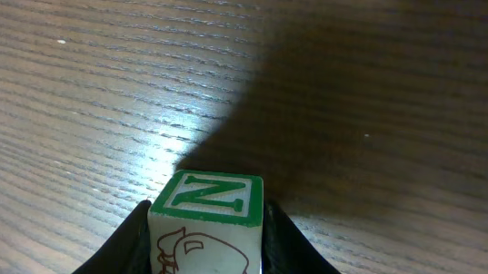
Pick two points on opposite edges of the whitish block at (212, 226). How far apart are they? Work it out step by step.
True size ≈ 2.9 cm
Edges: (149, 226), (261, 226)
Size in pixels = 261 − 149 = 112 px
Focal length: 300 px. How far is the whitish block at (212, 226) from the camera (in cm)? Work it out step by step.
Depth = focal length × true size ÷ size in pixels = 300 × 2.9 ÷ 112 = 7.8 cm
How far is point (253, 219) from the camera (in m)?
0.074
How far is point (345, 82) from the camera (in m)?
0.084
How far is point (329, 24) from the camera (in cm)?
8.2
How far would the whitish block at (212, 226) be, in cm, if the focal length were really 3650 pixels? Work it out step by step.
Depth = focal length × true size ÷ size in pixels = 3650 × 2.9 ÷ 112 = 94.5 cm
